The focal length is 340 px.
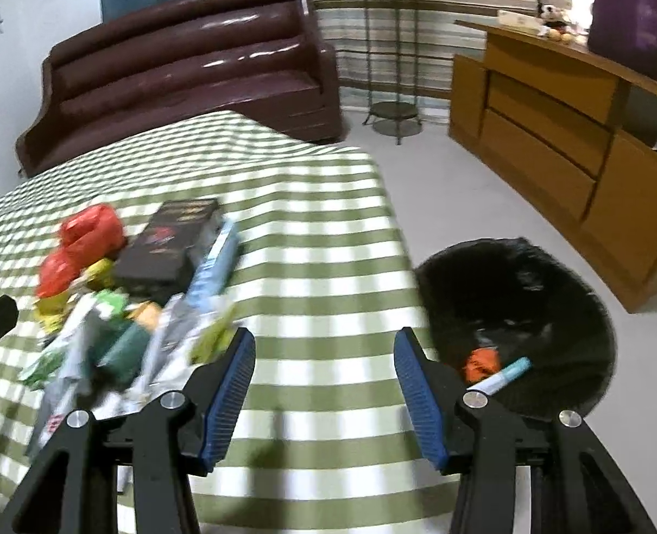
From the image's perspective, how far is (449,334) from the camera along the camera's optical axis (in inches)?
14.29

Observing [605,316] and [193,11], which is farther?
[193,11]

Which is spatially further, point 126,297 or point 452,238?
point 452,238

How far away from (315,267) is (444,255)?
18.0 cm

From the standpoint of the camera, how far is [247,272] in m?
0.212

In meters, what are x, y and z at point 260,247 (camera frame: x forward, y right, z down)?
(0.226, -0.046, -0.013)

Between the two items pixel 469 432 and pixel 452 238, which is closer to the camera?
pixel 469 432

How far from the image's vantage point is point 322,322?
182 millimetres

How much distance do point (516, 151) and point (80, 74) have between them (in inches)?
98.18

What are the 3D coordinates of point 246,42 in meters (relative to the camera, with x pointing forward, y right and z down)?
(1.665, -0.499, -1.362)

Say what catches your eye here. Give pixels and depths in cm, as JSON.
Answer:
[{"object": "orange scrap", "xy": [481, 362], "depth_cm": 33.0}, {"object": "tube", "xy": [507, 375], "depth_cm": 29.4}, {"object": "black-lined bin", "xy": [521, 321], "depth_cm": 35.1}]

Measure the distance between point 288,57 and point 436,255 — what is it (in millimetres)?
1825

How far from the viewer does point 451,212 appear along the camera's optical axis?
3.966 feet

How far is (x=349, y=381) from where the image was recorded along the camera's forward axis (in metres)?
0.157

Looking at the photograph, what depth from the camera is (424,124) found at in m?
1.839

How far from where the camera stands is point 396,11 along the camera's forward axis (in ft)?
4.394

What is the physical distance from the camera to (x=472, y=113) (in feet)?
4.547

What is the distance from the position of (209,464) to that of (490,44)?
4.998ft
